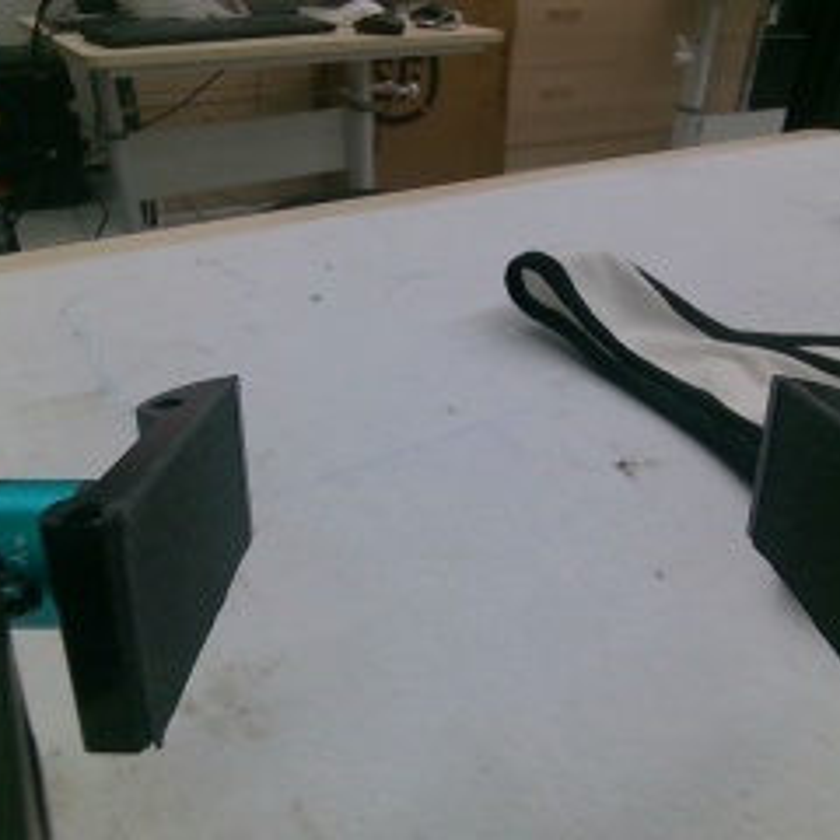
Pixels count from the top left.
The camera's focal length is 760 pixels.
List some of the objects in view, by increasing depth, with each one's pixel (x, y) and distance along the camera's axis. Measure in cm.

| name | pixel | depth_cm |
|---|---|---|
| white desk | [162, 162] | 166.5 |
| wooden drawer cabinet | [589, 78] | 242.4 |

